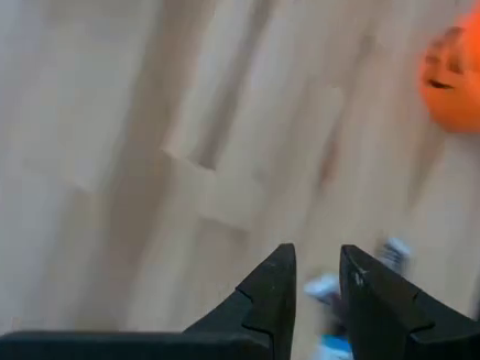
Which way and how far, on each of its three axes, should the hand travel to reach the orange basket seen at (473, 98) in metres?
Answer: right 0.139 m, up 0.036 m, forward 0.202 m
